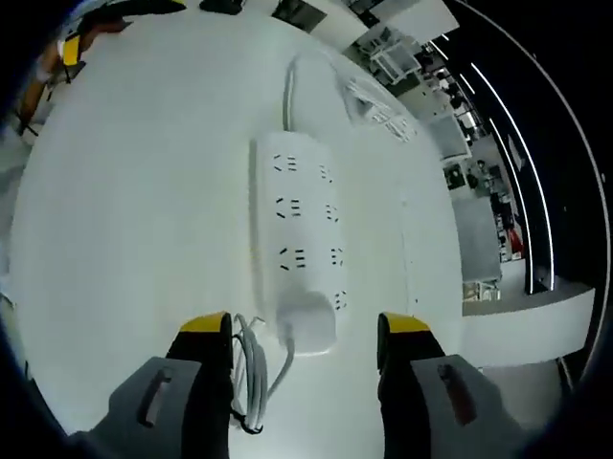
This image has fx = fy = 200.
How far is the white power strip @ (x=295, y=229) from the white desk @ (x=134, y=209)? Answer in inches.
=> They're about 5.7 in apart.
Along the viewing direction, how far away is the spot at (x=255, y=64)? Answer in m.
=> Approximately 0.231 m.
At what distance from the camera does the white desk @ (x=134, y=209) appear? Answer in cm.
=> Roughly 12.5 cm.
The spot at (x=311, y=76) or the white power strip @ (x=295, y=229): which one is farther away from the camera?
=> The spot at (x=311, y=76) is more distant.
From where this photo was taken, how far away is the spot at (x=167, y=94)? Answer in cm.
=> Maybe 15.0 cm.
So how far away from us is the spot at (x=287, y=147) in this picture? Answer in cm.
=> 19.7 cm or so.
